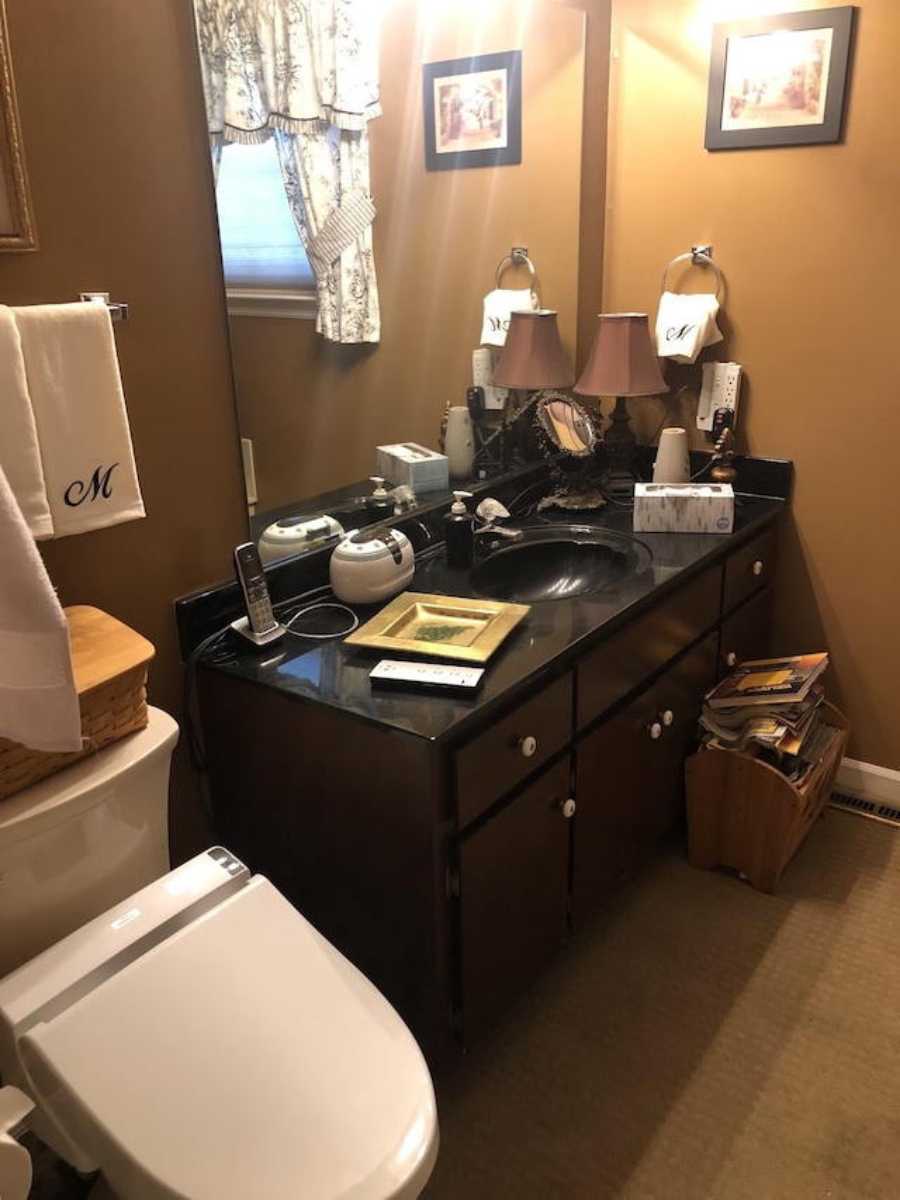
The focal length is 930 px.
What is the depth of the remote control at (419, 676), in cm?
143.6
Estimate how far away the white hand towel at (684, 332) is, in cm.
228.5
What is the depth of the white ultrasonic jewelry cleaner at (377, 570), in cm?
172.4
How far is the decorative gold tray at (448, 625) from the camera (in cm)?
160.9
